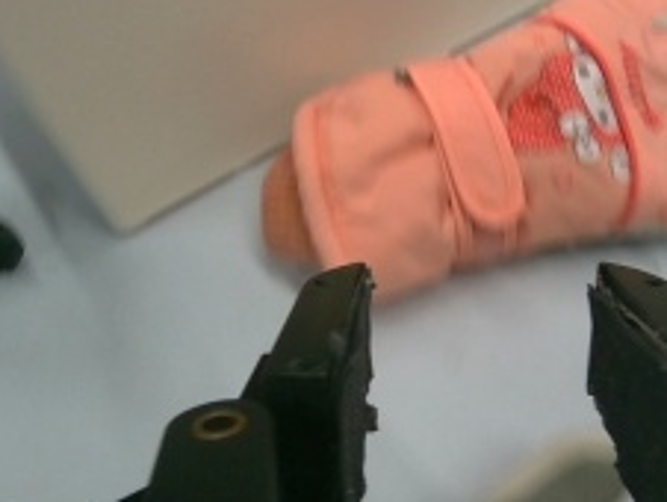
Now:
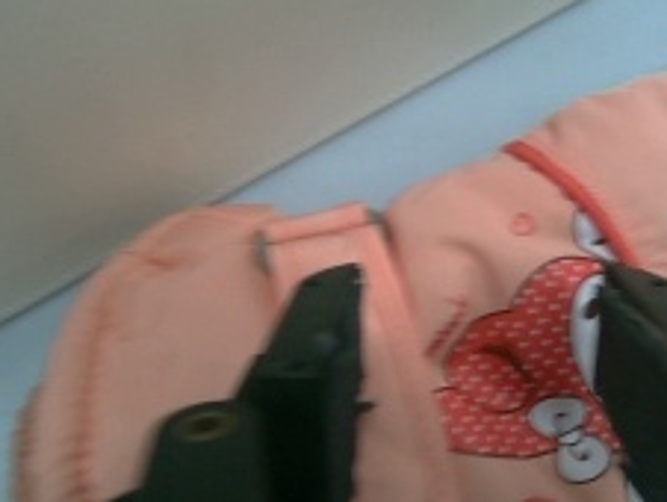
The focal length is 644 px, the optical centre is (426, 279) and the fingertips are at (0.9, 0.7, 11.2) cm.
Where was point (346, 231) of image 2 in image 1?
[446, 64]
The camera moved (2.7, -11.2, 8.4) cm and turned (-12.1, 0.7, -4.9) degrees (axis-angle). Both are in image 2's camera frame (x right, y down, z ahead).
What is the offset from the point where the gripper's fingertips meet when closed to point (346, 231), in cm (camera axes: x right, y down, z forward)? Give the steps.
Match in image 1: (446, 64)
Lens distortion: small
Without the rotation = (446, 64) rotated by (12.1, -0.7, 4.9) degrees = (466, -98)
Parallax in y = -98 - 231 = -329 px
Pixels from centre = -98 - 279 = -377 px
Depth = (focal length × move down - pixels from centre × move ahead) / parallax = (644 × (-11.2) - (-377) × 8.4) / (-329) = (-7212.8 - (-3166.8)) / (-329) = -4046 / (-329) = 12.3 cm
Right of the camera = (x - centre x) × depth / focal length = (346 - 426) × 12.3 / 644 = -1.5 cm
Down from the camera = (y - centre y) × depth / focal length = (231 - 279) × 12.3 / 644 = -0.9 cm
From the fingertips = (right, down, depth) - fingertips = (-1.5, -0.9, 12.3) - (0.9, 0.7, 11.2) = (-2.4, -1.6, 1.1) cm
Between the fingers? no
